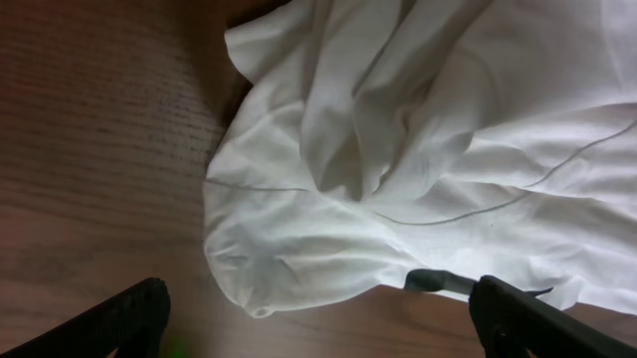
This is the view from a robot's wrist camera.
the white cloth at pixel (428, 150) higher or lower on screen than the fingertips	Higher.
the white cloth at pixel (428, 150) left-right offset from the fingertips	Right by 2.7 cm.
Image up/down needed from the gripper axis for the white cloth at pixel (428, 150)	Up.
